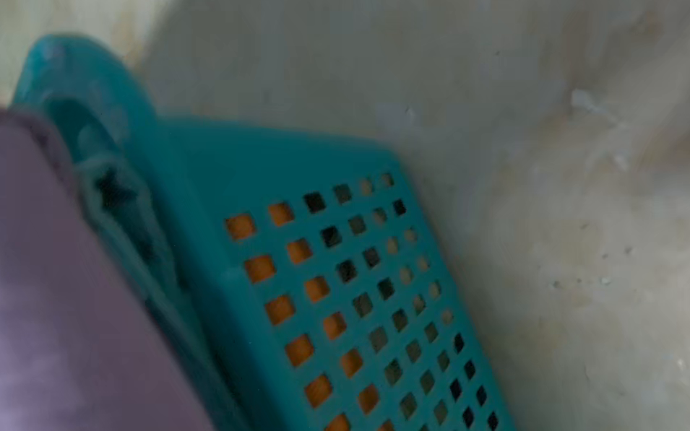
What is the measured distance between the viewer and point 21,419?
0.083m

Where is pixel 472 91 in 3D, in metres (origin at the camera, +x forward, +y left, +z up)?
(0.166, -0.045, 0.041)

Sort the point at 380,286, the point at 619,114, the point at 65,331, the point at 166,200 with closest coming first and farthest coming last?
the point at 65,331, the point at 166,200, the point at 619,114, the point at 380,286

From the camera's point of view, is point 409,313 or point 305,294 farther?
point 409,313

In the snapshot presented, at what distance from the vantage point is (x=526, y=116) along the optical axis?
0.154m

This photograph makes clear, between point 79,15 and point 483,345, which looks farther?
point 79,15

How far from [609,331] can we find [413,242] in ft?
0.248

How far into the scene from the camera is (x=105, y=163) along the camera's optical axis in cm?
10.8

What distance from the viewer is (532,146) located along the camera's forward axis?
0.155 metres

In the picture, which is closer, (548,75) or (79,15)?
(548,75)

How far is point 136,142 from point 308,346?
0.057 metres

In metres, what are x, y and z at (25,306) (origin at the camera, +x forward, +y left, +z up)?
(0.087, 0.047, -0.013)

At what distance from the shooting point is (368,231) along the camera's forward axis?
16.2 cm

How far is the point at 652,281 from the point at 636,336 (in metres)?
0.020

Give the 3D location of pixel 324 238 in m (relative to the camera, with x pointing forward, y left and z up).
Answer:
(0.150, 0.005, -0.007)

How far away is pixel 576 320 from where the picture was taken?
0.158m

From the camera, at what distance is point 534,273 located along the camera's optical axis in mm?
166

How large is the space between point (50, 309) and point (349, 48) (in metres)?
0.146

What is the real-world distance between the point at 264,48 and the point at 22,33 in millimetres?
286

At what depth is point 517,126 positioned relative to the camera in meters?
0.157

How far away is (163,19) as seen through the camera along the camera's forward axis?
0.958 ft

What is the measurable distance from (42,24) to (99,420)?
1.290 feet

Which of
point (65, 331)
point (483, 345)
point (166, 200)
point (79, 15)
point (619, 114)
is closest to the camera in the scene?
point (65, 331)
